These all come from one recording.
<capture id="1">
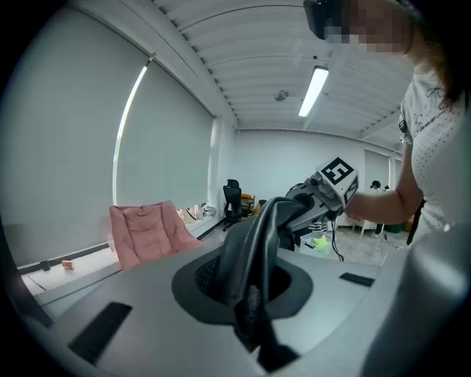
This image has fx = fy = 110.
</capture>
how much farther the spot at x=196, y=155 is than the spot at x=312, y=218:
180 centimeters
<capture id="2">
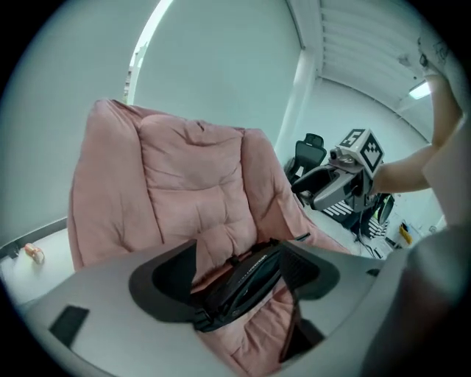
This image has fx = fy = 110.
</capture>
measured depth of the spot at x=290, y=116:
149 centimeters
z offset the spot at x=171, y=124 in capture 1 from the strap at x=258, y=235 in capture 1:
125 centimeters
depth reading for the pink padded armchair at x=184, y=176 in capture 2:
30 centimeters
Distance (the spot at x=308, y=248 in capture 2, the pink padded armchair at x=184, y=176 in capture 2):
32 centimeters
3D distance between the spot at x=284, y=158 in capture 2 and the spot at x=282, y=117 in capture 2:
69 centimeters
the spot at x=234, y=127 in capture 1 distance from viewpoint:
331 centimeters
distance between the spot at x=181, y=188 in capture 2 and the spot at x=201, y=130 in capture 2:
19 centimeters
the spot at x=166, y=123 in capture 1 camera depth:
122 centimeters
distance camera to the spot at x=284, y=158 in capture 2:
186 centimeters
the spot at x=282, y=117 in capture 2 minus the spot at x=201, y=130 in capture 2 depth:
116 centimeters
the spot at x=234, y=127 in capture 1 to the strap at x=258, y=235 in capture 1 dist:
379 centimeters
